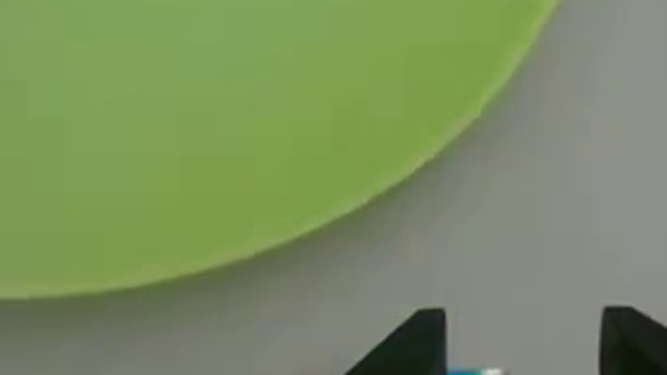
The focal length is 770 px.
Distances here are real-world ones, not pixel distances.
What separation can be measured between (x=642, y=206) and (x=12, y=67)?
146 millimetres

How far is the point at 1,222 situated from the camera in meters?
0.155

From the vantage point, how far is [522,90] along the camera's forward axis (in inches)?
7.41

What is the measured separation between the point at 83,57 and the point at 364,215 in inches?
2.69

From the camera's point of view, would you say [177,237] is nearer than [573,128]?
Yes

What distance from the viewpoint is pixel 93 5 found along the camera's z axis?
17.6 cm

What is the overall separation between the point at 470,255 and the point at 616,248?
0.037m

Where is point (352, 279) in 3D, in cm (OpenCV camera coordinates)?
(0.5, 2.0, 16.9)

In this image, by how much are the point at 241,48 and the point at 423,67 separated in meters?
0.041

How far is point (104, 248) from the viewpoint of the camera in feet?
0.503

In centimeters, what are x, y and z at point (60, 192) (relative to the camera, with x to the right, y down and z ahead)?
(-5.3, 0.1, 16.0)

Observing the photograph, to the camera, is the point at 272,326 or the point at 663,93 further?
the point at 663,93

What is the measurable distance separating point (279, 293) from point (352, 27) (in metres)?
0.063

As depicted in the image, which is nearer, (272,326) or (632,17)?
(272,326)

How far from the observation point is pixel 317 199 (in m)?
0.162

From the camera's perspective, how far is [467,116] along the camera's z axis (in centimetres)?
16.4

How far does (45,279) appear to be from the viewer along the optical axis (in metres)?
0.148

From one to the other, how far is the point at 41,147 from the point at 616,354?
0.121 meters

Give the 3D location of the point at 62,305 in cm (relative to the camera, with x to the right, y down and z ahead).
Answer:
(-5.3, 2.4, 16.2)

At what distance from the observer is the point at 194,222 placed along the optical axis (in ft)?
0.520

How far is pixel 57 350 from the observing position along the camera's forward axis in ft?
0.522
